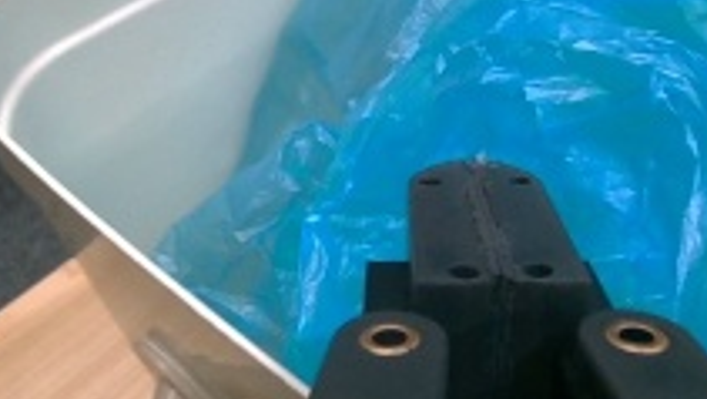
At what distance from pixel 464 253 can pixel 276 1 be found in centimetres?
17.1

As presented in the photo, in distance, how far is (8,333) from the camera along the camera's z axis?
1.499 feet

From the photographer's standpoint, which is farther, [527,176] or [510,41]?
[510,41]

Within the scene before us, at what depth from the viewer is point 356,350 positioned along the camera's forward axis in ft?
0.232

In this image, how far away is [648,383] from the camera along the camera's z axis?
6.5 centimetres

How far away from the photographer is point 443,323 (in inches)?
3.22

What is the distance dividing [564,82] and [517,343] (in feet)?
0.302

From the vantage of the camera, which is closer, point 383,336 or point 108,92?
point 383,336

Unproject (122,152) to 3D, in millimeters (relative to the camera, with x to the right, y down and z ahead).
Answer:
(-67, -14, 216)

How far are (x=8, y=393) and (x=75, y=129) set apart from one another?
292 mm

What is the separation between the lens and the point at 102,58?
0.202 metres

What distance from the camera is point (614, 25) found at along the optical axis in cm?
16.2

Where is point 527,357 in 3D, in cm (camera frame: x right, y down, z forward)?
(2.0, 1.8, 8.2)

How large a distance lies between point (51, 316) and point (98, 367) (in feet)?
0.167

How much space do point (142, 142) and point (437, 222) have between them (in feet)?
0.481

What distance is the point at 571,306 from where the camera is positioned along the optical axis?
0.081 m

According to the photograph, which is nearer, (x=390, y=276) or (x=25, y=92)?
(x=390, y=276)

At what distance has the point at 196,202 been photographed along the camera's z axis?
0.802ft

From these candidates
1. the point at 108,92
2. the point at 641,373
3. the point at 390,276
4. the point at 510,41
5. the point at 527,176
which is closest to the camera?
the point at 641,373

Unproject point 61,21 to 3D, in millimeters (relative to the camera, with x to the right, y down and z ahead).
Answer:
(-75, -46, 190)

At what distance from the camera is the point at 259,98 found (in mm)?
246

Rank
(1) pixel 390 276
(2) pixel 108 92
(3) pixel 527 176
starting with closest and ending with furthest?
(1) pixel 390 276
(3) pixel 527 176
(2) pixel 108 92

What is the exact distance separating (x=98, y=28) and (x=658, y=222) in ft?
0.493
